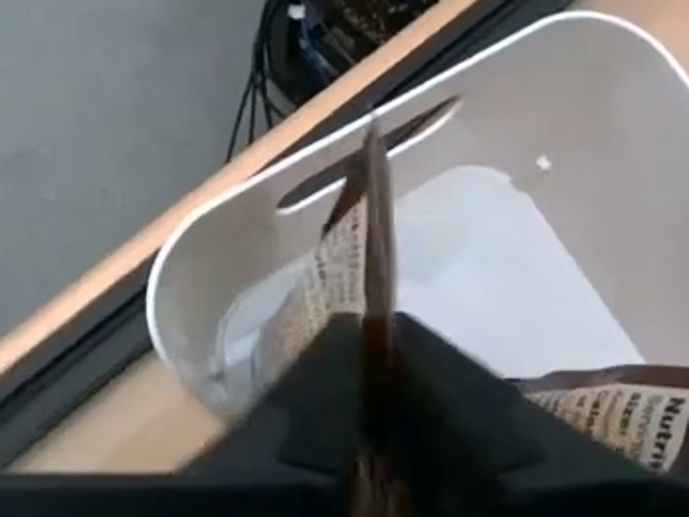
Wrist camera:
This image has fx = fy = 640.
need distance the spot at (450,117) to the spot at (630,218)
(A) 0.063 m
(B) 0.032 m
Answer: A
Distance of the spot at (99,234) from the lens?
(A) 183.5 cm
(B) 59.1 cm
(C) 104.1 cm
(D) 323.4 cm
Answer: C
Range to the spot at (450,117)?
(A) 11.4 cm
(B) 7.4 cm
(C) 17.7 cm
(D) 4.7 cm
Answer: C
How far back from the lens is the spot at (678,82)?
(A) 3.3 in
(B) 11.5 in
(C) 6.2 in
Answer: C
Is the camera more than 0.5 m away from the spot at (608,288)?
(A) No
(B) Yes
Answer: A
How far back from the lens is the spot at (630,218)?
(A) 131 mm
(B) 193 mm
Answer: B
